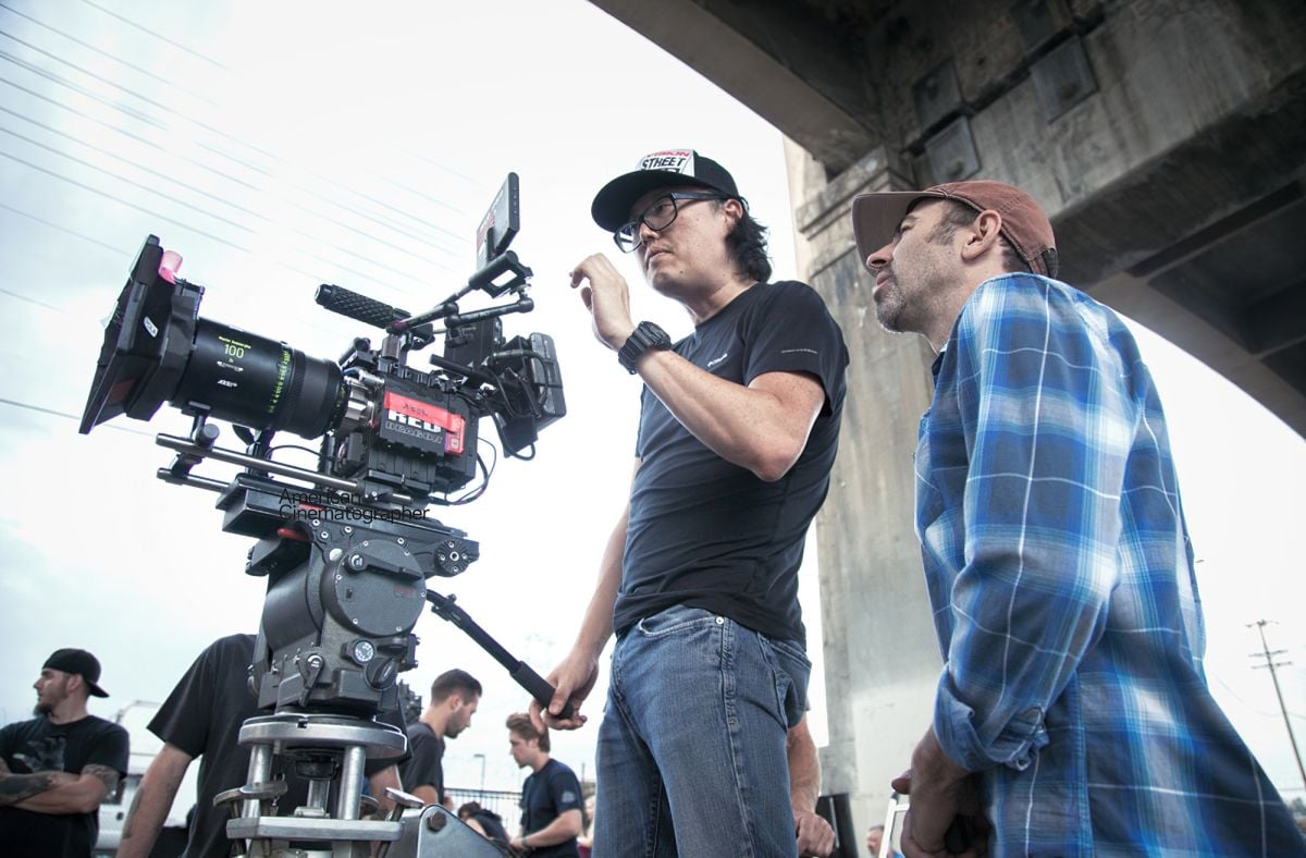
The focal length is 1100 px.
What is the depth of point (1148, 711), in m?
1.090
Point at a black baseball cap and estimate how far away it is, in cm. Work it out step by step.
Position in the image: (658, 178)
Edges: (589, 208), (719, 164)
Apparent size = √((719 - 589)² + (208 - 164)²) = 137 px
Real size ≈ 24.4 cm
Distance from the camera = focal length × real size / apparent size = 1100 × 24.4 / 137 = 195.9 cm
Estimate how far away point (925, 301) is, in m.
1.457
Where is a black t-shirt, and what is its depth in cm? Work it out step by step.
Position in the image: (719, 498)
Edges: (693, 604), (790, 281)
Apparent size = √((790 - 693)² + (604 - 281)²) = 337 px
Real size ≈ 49.9 cm
Distance from the camera = focal length × real size / apparent size = 1100 × 49.9 / 337 = 162.9 cm
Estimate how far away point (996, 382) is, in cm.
117.4
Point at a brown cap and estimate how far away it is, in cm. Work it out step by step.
Position in the image: (971, 195)
Edges: (853, 208), (1051, 227)
Apparent size = √((1051 - 853)² + (227 - 208)²) = 199 px
Real size ≈ 26.6 cm
Distance from the camera = focal length × real size / apparent size = 1100 × 26.6 / 199 = 147.0 cm
